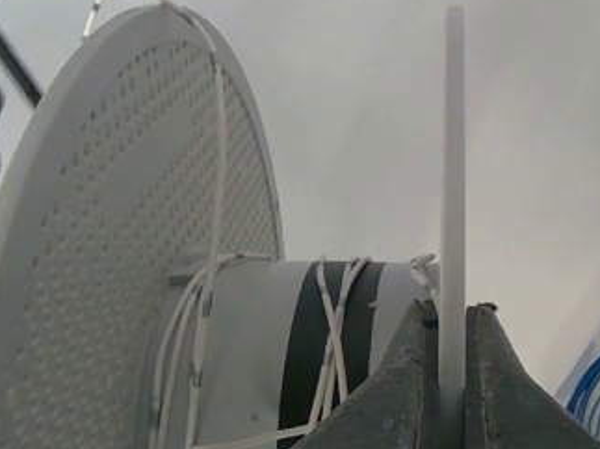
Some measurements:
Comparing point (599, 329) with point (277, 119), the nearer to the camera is point (599, 329).
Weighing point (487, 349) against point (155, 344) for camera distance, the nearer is point (487, 349).
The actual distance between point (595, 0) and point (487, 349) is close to 48.0 cm.
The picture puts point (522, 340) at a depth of 47.5 cm.
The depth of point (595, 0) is 52.3 cm.
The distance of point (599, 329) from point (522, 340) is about 4.7 cm.
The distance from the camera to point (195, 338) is 17.0 cm.
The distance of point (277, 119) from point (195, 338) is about 44.6 cm.
